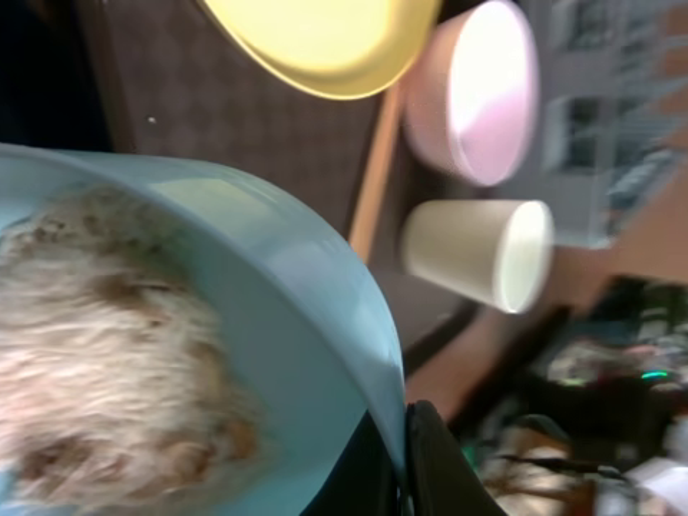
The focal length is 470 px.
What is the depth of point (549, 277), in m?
0.62
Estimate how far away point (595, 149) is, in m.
0.37
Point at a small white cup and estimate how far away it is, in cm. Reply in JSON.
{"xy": [475, 242], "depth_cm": 29.2}
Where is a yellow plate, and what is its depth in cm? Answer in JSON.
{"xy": [338, 45], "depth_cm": 26.1}
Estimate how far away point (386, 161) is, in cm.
31.0
